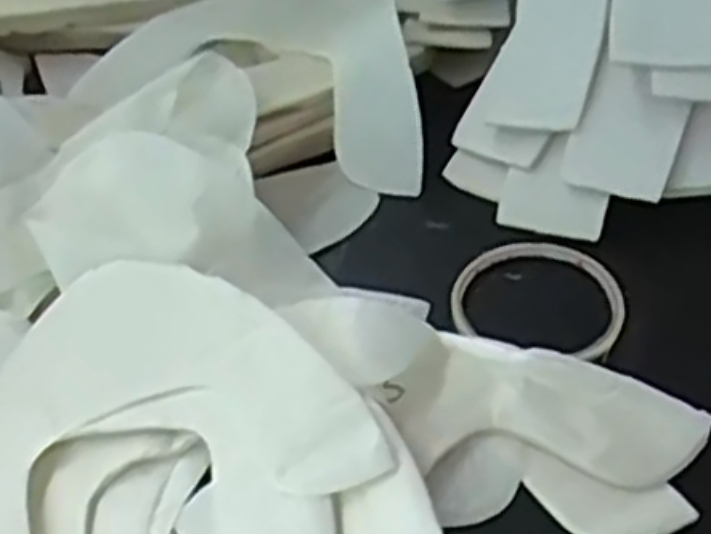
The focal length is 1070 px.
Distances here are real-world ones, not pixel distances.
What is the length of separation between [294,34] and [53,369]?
0.256 m

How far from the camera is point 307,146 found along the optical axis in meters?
0.610

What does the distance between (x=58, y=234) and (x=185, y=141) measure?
3.19 inches

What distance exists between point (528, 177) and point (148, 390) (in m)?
0.237

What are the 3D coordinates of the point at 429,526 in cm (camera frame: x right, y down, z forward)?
(2.9, 10.1, 40.9)

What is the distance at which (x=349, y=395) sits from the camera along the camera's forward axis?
0.439 metres

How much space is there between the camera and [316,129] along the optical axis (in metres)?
0.608

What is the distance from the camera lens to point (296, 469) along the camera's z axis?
430 mm

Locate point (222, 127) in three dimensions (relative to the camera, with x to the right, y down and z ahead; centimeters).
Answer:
(-7.0, -7.3, 57.2)

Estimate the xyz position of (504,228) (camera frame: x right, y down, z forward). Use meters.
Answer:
(0.080, -0.021, 0.569)

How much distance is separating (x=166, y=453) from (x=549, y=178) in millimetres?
250

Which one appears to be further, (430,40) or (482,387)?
(430,40)

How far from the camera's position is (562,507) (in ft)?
1.434

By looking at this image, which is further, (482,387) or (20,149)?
(20,149)

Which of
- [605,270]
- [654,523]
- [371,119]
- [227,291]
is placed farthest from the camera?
[371,119]

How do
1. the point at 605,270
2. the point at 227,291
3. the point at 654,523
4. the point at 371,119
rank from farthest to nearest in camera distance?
1. the point at 371,119
2. the point at 605,270
3. the point at 227,291
4. the point at 654,523

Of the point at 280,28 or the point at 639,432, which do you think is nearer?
the point at 639,432

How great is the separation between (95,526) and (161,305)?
0.102m

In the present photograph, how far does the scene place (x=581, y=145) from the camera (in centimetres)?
56.6

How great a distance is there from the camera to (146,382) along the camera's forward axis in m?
0.473

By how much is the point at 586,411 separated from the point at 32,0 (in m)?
0.440

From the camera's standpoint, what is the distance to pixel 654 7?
56.6 centimetres

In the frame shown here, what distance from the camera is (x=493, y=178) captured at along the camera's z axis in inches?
23.19
